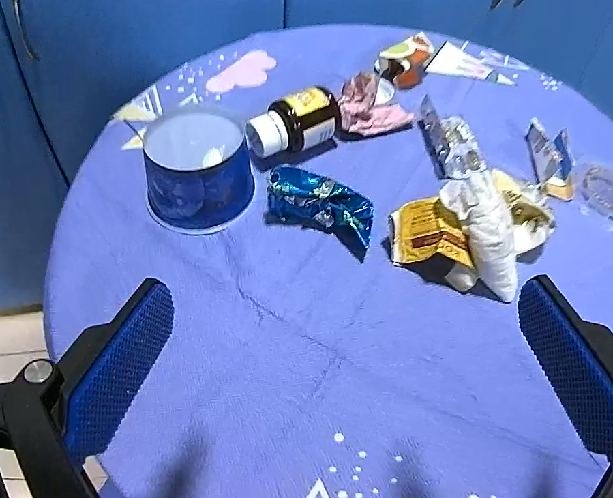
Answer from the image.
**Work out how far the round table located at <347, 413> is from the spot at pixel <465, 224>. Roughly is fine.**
Approx. 0.14 m.

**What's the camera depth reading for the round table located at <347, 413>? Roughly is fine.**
Approx. 0.22 m.

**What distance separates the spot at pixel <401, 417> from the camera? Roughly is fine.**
Approx. 0.22 m.

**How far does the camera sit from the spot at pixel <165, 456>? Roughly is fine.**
Approx. 0.20 m.

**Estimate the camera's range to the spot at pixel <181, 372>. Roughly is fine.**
Approx. 0.23 m.

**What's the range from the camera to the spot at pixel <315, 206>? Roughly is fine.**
Approx. 0.28 m.

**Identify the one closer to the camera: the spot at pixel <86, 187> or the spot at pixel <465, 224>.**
The spot at pixel <465, 224>.

